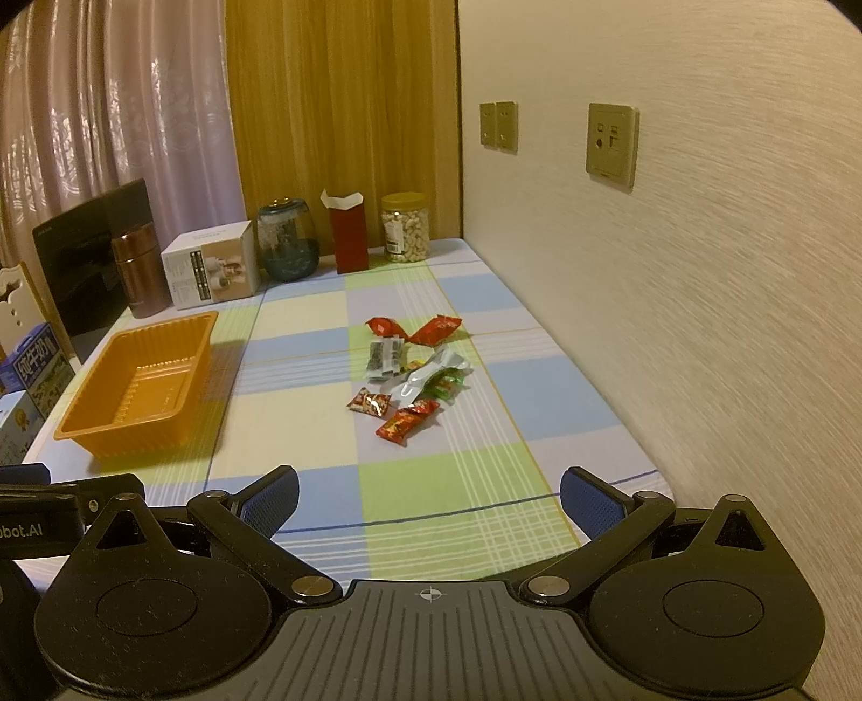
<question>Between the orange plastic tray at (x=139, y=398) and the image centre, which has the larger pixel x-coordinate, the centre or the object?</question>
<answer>the centre</answer>
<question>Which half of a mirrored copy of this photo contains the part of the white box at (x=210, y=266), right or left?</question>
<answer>right</answer>
